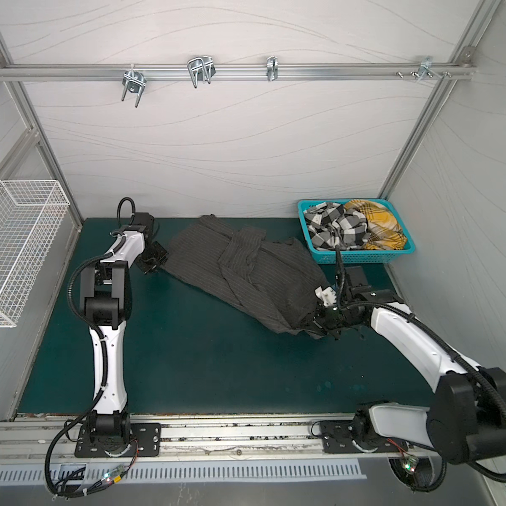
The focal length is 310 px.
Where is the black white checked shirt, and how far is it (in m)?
(332, 226), 1.117 m
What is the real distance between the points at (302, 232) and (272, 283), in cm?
21.2
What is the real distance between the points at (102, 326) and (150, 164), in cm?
65.0
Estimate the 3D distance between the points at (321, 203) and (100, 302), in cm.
86.9
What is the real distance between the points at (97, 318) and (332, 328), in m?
0.539
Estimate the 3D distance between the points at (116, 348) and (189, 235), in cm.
60.7
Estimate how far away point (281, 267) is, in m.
1.084
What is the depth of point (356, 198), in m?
1.173
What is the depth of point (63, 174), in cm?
110.4
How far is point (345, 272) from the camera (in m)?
0.711
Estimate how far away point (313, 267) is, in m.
1.062
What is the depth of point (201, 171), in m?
1.115
